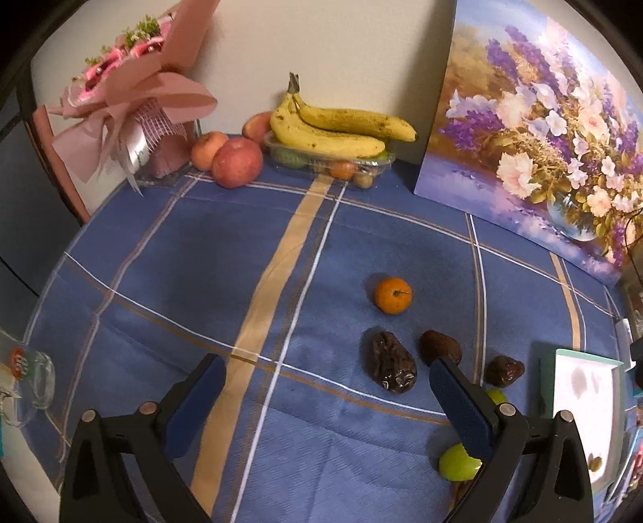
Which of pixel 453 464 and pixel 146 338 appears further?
pixel 146 338

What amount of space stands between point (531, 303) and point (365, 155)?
0.992ft

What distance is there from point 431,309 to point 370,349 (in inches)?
3.11

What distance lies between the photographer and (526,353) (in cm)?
21.0

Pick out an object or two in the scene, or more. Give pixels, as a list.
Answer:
- pink bouquet (133, 93)
- glass (28, 382)

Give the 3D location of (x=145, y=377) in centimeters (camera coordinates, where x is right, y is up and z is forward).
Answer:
(-17.2, -9.0, 17.8)

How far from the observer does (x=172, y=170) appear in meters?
0.320

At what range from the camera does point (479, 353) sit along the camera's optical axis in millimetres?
212

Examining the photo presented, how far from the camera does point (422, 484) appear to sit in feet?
0.484

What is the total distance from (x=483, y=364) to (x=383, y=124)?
316 millimetres

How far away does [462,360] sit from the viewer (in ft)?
0.687

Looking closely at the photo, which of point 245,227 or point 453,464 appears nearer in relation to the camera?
point 453,464

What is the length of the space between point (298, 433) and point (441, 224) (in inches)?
11.75

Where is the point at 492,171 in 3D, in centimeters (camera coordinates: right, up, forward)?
(24.1, 15.9, 26.8)

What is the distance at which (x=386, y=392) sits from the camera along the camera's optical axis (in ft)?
0.635

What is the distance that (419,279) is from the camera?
0.253 m

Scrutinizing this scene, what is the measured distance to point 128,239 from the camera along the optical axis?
0.862 ft

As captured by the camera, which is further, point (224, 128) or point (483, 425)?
point (224, 128)
